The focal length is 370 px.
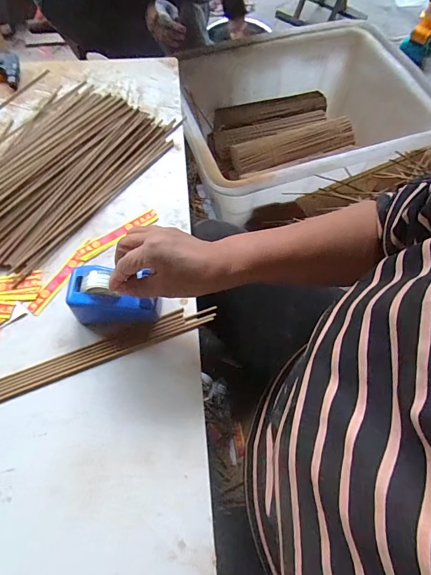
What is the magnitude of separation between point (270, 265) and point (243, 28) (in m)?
1.280

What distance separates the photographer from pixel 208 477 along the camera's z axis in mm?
379

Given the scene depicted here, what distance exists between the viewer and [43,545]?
34.6 centimetres

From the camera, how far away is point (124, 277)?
0.358 meters

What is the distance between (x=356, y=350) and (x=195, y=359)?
9.02 inches

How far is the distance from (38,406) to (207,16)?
1.000m

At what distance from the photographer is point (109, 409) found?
0.398 m

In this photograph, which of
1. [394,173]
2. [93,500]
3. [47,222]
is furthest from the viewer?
[394,173]

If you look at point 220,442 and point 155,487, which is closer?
point 155,487

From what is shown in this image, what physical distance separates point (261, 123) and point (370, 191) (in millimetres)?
355

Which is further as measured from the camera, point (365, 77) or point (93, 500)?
point (365, 77)

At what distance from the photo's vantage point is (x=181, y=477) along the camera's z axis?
375 millimetres

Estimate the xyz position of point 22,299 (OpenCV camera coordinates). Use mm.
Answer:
(-239, 14, 449)

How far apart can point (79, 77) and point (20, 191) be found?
0.951 feet

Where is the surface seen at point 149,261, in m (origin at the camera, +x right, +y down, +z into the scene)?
(-0.062, -0.025, 0.341)

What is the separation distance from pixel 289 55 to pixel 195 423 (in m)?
0.898

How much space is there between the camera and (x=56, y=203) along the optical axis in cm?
50.1

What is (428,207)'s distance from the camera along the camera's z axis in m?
0.273

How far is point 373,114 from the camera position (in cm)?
90.5

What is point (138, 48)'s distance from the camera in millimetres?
891

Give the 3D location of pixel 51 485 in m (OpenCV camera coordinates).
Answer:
(-0.163, 0.195, 0.366)

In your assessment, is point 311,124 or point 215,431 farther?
point 311,124

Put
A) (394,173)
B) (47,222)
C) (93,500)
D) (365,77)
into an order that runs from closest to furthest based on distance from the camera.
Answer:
(93,500) → (47,222) → (394,173) → (365,77)
